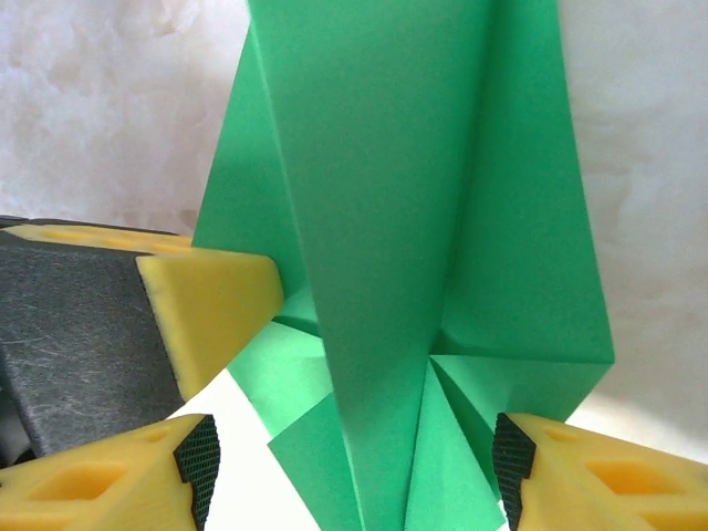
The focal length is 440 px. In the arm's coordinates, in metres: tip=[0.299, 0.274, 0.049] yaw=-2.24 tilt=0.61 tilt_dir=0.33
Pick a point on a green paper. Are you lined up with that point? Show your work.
Green paper: pixel (450, 498)
Spot straight below the gripper: (391, 404)
Offset right in the picture ≈ 0.013 m
Offset up in the picture ≈ -0.025 m
Picture right, in the arm's axes = (cos(yaw), sin(yaw)) = (cos(-2.24), sin(-2.24)) = (-0.620, -0.784)
Picture up, in the arm's axes = (-sin(yaw), cos(yaw)) = (0.784, -0.620)
Move = offset right × picture right + offset up × picture up = 0.013 × (-0.620, -0.784) + (-0.025) × (0.784, -0.620) = (-0.028, 0.005) m
Target = tip + move = (0.299, 0.274) + (-0.028, 0.005) = (0.271, 0.279) m
Distance to move = √((-0.028)² + 0.005²) = 0.028 m
Lined up (within 0.02 m)? 0.028 ≥ 0.02, so no
